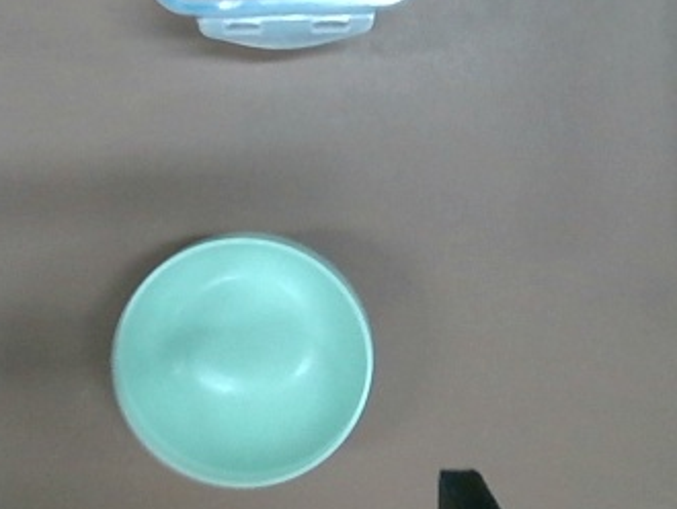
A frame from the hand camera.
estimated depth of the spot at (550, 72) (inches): 17.5
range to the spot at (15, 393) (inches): 17.8
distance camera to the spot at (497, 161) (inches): 17.8
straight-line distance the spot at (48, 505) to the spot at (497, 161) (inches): 13.0
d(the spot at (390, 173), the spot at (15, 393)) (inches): 9.9
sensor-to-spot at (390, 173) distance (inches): 17.7
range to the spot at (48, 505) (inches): 18.4
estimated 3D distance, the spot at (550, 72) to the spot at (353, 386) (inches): 8.0
